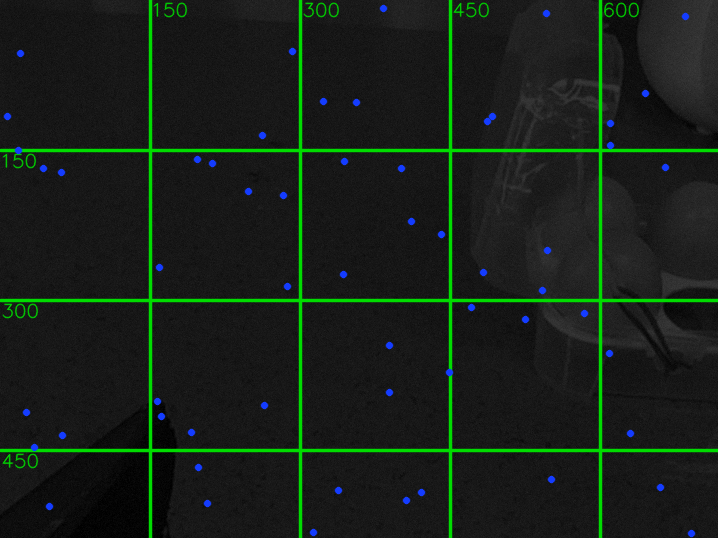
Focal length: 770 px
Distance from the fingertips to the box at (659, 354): 19.9 centimeters.
